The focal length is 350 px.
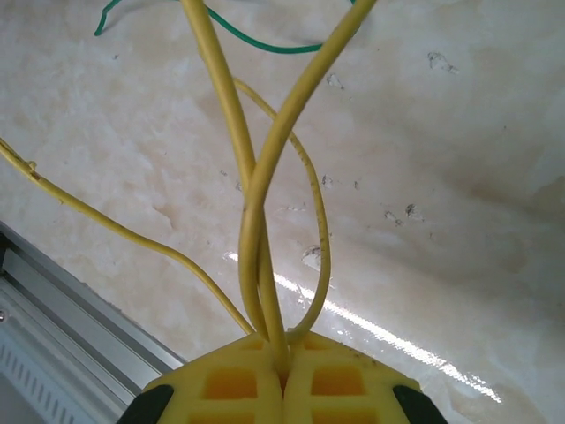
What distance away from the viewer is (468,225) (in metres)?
0.16

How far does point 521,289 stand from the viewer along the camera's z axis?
0.487 ft

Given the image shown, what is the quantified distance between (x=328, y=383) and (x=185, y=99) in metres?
0.21

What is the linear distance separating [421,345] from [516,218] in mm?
72

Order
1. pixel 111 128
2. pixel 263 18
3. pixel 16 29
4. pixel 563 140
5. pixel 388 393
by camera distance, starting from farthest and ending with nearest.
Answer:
pixel 16 29, pixel 111 128, pixel 263 18, pixel 563 140, pixel 388 393

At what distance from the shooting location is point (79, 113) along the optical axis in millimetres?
278

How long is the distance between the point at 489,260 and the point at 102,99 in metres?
0.28

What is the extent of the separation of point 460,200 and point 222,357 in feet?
0.43

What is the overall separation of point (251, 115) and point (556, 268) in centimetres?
17.0

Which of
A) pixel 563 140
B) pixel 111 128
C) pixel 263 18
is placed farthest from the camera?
pixel 111 128

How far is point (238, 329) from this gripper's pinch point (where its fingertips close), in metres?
0.12

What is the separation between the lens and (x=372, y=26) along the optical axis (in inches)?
6.97

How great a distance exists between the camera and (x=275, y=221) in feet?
0.66

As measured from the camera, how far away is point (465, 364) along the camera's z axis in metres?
0.16

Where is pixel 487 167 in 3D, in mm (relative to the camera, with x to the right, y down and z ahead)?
(92, -22, 155)

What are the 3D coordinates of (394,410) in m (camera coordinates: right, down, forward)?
(0.018, 0.032, 0.057)

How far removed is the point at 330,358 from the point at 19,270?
0.35 m

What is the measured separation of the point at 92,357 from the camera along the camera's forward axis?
0.27 metres

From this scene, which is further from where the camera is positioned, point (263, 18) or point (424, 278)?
point (263, 18)

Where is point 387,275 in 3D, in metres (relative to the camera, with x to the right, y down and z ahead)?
(0.053, 0.030, 0.173)

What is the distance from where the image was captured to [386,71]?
0.571 feet

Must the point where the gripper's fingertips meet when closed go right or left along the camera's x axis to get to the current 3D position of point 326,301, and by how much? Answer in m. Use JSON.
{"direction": "right", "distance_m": 0.023}

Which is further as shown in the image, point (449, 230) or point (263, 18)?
point (263, 18)

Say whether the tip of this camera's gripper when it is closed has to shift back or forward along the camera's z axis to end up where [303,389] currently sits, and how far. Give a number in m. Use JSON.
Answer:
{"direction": "back", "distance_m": 0.030}

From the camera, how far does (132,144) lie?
251mm

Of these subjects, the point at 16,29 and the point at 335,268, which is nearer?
the point at 335,268

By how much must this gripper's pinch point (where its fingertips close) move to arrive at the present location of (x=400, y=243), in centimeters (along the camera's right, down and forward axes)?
(5.7, -2.2, 7.7)
